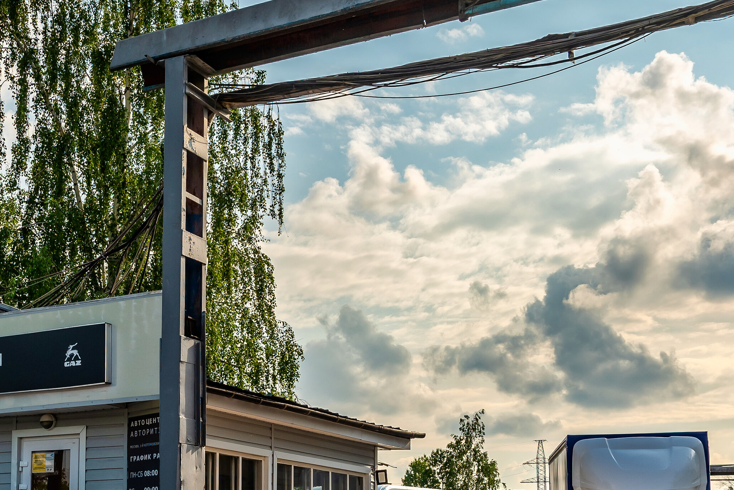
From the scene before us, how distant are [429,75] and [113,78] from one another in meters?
13.8

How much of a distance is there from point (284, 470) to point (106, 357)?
442 cm

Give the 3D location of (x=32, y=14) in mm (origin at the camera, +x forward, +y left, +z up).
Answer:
(24020, 7386, 5092)

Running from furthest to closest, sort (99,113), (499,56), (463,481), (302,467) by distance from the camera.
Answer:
(463,481)
(99,113)
(302,467)
(499,56)

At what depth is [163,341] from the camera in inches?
435

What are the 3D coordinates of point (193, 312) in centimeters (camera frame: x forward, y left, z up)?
(1133, 181, -71)

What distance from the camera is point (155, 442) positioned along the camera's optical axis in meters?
11.4

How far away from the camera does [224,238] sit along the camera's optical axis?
22.8 m

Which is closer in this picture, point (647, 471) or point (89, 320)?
point (89, 320)

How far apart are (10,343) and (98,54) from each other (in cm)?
1236

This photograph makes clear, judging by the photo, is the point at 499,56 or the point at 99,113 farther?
the point at 99,113

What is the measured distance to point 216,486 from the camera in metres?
13.4

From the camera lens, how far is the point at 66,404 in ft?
38.1

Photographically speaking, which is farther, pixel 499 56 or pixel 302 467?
pixel 302 467

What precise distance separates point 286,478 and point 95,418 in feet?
12.5

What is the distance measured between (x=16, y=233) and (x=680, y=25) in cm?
1798

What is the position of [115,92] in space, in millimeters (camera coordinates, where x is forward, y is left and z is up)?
(22984, 5312, 3209)

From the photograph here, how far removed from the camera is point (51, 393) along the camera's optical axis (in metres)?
11.8

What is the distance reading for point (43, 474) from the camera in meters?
12.3

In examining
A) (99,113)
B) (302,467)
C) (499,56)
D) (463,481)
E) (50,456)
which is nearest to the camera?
(499,56)

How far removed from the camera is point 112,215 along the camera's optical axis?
2307 cm

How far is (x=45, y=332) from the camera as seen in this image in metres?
11.9

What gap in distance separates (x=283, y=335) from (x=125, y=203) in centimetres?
451
